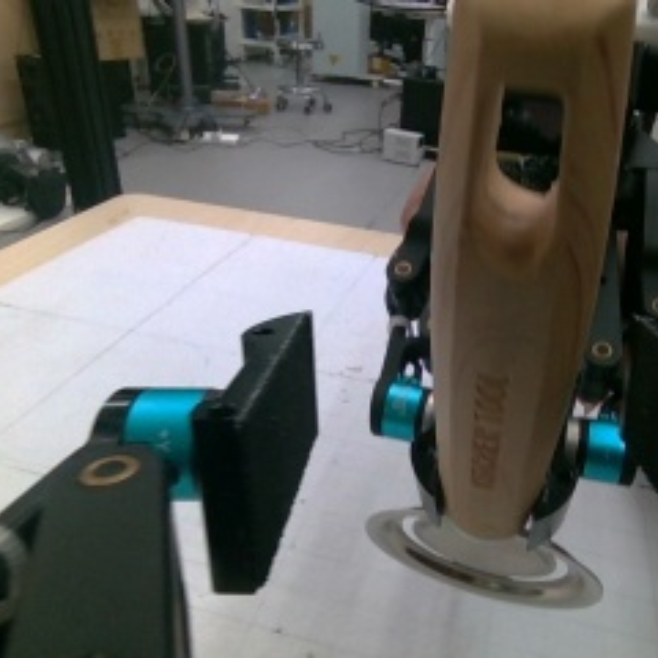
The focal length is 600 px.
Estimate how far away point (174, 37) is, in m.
3.336
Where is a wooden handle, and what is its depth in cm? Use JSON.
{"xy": [522, 239], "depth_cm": 8.9}
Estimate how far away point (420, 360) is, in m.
0.175
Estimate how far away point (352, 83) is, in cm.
494.5
